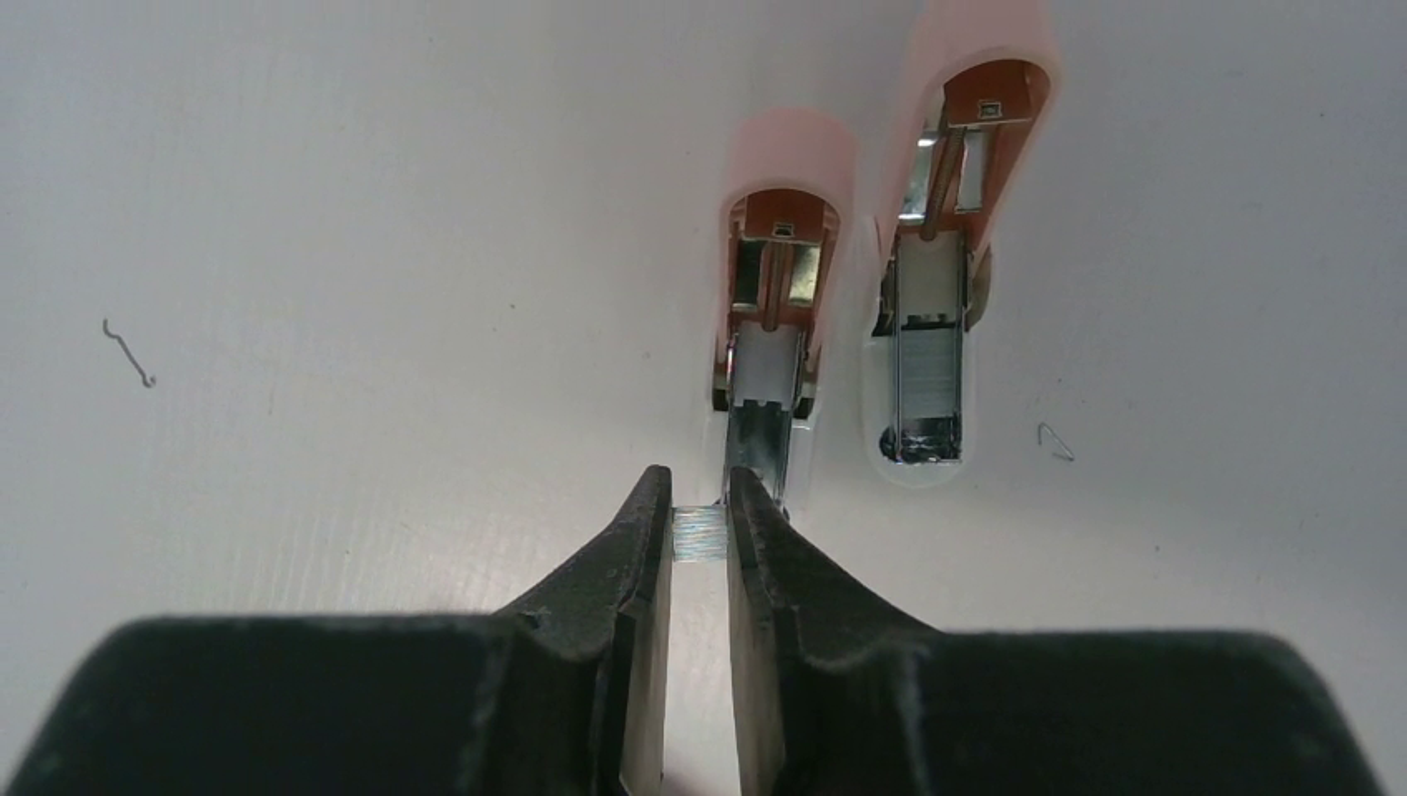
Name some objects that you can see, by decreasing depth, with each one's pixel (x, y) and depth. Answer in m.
pink stapler: [785, 218], 0.113 m
pink stapler: [978, 80], 0.109 m

